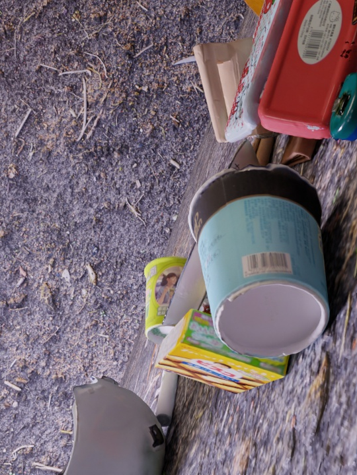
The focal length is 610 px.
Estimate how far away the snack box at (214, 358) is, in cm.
52.6
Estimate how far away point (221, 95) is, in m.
0.637
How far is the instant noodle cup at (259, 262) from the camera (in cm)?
45.2
